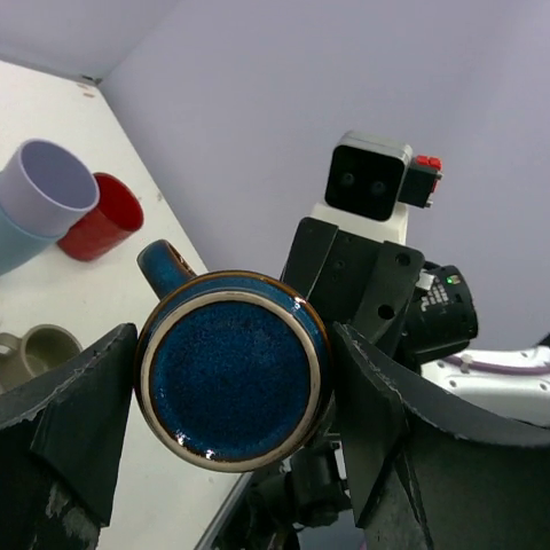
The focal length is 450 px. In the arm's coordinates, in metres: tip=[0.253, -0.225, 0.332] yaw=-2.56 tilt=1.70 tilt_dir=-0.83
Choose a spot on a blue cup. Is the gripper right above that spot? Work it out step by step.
Blue cup: pixel (233, 389)
Spot straight below the gripper: (232, 352)
Error right in the image ≈ -0.006 m
Error up in the image ≈ -0.022 m
Image right, in the arm's axes = (cos(yaw), sin(yaw)) = (cos(-2.56), sin(-2.56)) = (-0.836, -0.549)
Image up, in the arm's axes = (-sin(yaw), cos(yaw)) = (0.549, -0.836)
Move = error right × image right + error up × image up = -0.006 × (-0.836, -0.549) + (-0.022) × (0.549, -0.836) = (-0.007, 0.022) m
New position = tip + move = (0.253, -0.225) + (-0.007, 0.022) = (0.246, -0.203) m
Length of the move = √((-0.007)² + 0.022²) = 0.023 m
Lined up (within 0.02 m)? 0.023 ≥ 0.02, so no
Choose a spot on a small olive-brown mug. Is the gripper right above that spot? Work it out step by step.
Small olive-brown mug: pixel (47, 346)
Spot straight below the gripper: (232, 352)
Error right in the image ≈ 0.032 m (measured parallel to the ground, though from here the point appears left of the landing spot)
Error up in the image ≈ 0.212 m
Image right, in the arm's axes = (cos(yaw), sin(yaw)) = (cos(-2.56), sin(-2.56)) = (-0.836, -0.549)
Image up, in the arm's axes = (-sin(yaw), cos(yaw)) = (0.549, -0.836)
Move = error right × image right + error up × image up = 0.032 × (-0.836, -0.549) + 0.212 × (0.549, -0.836) = (0.090, -0.195) m
New position = tip + move = (0.253, -0.225) + (0.090, -0.195) = (0.343, -0.420) m
Length of the move = √(0.090² + (-0.195)²) = 0.215 m
Lined up (within 0.02 m)? 0.215 ≥ 0.02, so no
